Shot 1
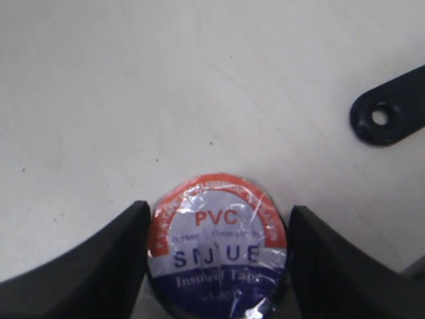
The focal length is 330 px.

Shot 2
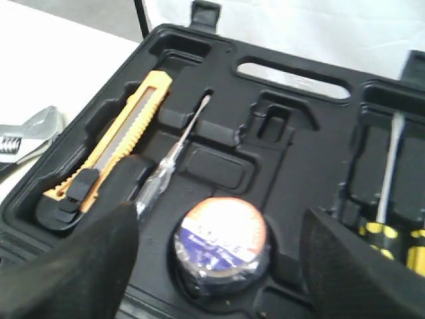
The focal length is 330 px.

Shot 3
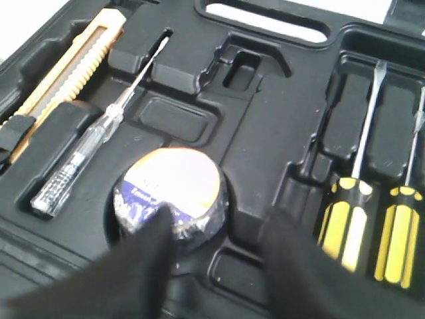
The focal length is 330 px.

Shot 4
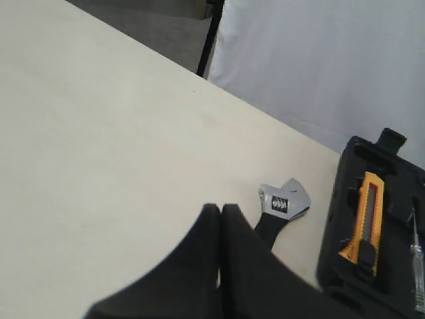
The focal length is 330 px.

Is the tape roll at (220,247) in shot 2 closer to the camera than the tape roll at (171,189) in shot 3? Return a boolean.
false

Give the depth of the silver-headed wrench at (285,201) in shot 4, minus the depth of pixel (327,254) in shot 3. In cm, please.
22.9

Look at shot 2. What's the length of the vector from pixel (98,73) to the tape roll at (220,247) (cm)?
21.7

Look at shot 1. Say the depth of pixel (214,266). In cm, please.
10.3

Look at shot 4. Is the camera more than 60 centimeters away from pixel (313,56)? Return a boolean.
true

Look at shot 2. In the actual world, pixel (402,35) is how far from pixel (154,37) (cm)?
53.4

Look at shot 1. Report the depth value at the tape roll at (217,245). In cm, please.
10.4

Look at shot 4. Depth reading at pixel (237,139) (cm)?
38.1

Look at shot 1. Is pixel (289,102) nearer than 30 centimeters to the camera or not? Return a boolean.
true

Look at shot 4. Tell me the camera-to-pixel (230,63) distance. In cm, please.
89.8

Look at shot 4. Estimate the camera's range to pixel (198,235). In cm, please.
9.1

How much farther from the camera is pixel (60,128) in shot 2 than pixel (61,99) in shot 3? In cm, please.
6.4

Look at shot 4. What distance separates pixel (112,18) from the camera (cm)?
199.1

